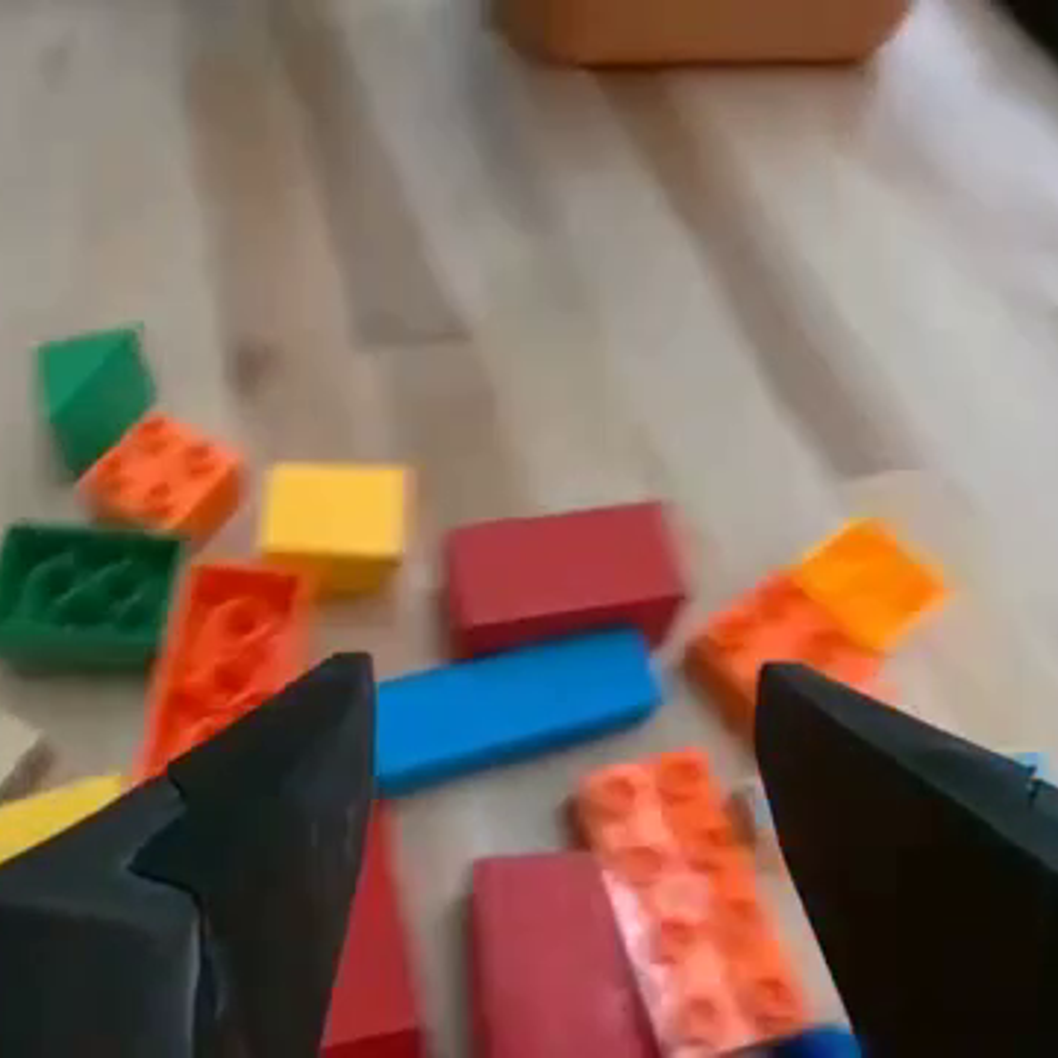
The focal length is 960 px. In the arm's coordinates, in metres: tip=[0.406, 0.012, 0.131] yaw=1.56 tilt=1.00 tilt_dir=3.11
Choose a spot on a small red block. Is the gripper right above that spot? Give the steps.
Small red block: pixel (553, 985)
Spot straight below the gripper: (519, 934)
Error right in the picture ≈ 0.006 m
Error up in the picture ≈ -0.010 m
Picture right, in the arm's axes = (cos(yaw), sin(yaw)) = (cos(1.56), sin(1.56)) = (0.011, 1.000)
Picture up, in the arm's axes = (-sin(yaw), cos(yaw)) = (-1.000, 0.011)
Move = error right × picture right + error up × picture up = 0.006 × (0.011, 1.000) + (-0.010) × (-1.000, 0.011) = (0.010, 0.006) m
Goal = tip + move = (0.406, 0.012) + (0.010, 0.006) = (0.416, 0.018) m
Distance to move = √(0.010² + 0.006²) = 0.012 m
Lined up (within 0.02 m)? 0.012 < 0.02, so yes
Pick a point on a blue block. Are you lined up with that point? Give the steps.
Blue block: pixel (477, 715)
Spot straight below the gripper: (519, 934)
Error right in the picture ≈ -0.010 m
Error up in the picture ≈ 0.054 m
Picture right, in the arm's axes = (cos(yaw), sin(yaw)) = (cos(1.56), sin(1.56)) = (0.011, 1.000)
Picture up, in the arm's axes = (-sin(yaw), cos(yaw)) = (-1.000, 0.011)
Move = error right × picture right + error up × picture up = -0.010 × (0.011, 1.000) + 0.054 × (-1.000, 0.011) = (-0.054, -0.009) m
Goal = tip + move = (0.406, 0.012) + (-0.054, -0.009) = (0.352, 0.003) m
Distance to move = √((-0.054)² + (-0.009)²) = 0.055 m
Lined up (within 0.02 m)? 0.055 ≥ 0.02, so no
